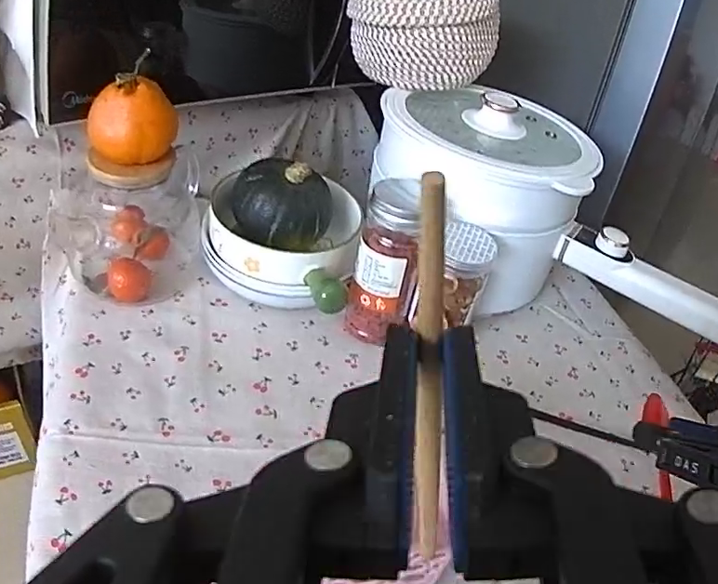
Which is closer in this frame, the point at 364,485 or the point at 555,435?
the point at 364,485

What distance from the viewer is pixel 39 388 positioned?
0.648m

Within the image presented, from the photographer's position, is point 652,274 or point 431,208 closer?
point 431,208

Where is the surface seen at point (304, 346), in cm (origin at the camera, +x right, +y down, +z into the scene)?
(-5.0, 5.0, 51.7)

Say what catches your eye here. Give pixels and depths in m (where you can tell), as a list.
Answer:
- squash [282, 228]: 0.518 m
- wooden chopstick [426, 284]
- fruit jar [124, 237]: 0.473 m

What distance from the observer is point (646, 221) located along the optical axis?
97.2 cm

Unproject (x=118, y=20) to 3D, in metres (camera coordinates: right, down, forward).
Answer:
(-0.242, -0.250, 0.475)

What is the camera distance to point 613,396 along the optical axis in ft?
1.722

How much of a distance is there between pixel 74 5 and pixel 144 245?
242 mm

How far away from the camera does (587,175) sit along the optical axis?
0.495 metres

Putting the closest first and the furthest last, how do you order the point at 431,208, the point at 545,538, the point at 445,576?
1. the point at 545,538
2. the point at 431,208
3. the point at 445,576

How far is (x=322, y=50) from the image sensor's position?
2.189ft

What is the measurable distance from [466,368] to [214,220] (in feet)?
1.460

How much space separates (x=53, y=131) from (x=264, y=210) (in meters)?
0.272

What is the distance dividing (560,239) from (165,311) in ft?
1.274

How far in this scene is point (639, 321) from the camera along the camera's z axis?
44.89 inches

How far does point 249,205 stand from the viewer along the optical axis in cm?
51.7

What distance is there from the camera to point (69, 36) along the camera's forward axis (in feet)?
1.477
